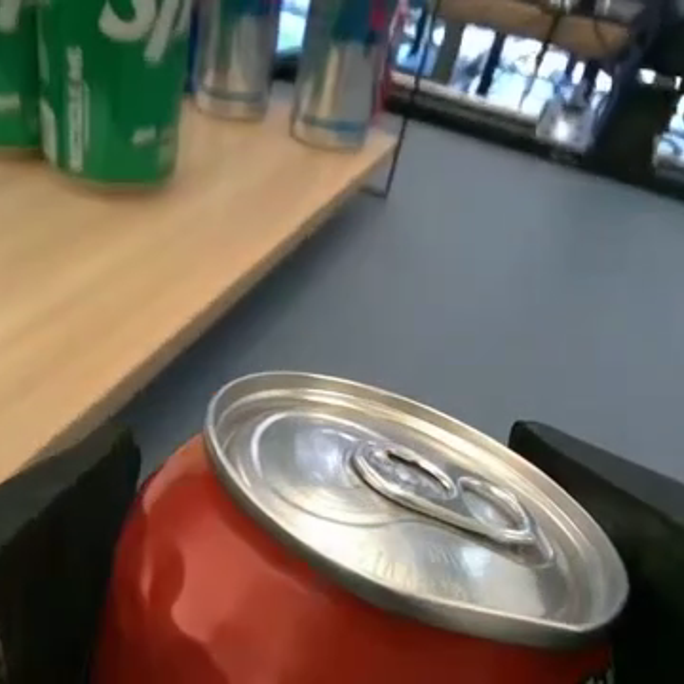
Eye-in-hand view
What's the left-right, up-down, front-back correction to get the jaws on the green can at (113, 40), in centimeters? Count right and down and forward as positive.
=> -7.3, -8.7, +17.4
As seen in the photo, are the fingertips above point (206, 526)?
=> yes
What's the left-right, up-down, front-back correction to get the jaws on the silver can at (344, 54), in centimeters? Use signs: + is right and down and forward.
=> +3.2, -9.4, +28.8
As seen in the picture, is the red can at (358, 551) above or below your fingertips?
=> below
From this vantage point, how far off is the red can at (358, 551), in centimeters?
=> 6.5
